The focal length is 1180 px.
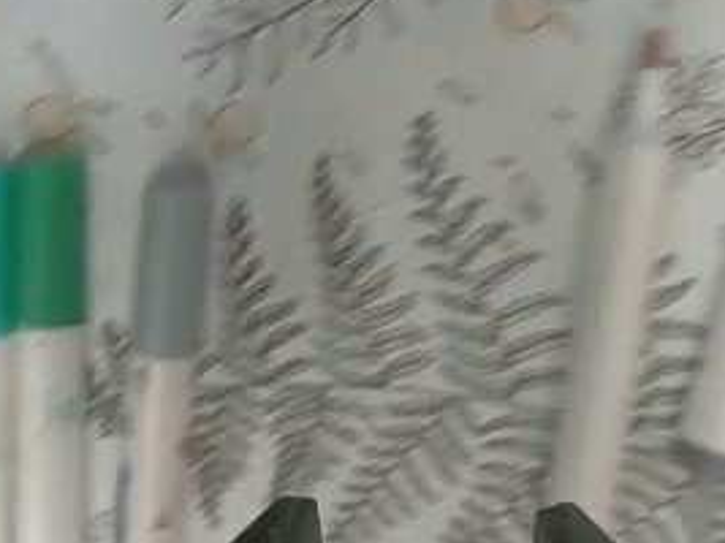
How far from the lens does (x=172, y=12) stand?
0.216m

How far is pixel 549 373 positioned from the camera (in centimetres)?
22.2

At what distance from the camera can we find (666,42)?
0.217 meters

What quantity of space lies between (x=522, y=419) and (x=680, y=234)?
4.6 cm

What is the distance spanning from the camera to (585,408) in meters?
0.222

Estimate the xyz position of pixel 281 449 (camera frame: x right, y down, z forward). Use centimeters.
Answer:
(-1.5, 3.4, 22.3)

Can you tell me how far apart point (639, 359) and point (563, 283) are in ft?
0.068

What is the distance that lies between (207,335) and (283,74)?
0.050 m

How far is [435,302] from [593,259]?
3.1 centimetres

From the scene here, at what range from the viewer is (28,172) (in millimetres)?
210

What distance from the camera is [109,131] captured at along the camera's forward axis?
0.715ft

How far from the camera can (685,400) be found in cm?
22.1

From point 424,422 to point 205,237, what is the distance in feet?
0.176

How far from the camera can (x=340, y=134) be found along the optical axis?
218 mm

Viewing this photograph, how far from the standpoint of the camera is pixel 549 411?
222 mm

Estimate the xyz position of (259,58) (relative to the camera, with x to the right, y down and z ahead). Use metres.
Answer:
(-0.018, -0.038, 0.217)

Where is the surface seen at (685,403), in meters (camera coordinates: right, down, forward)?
(0.062, 0.025, 0.220)
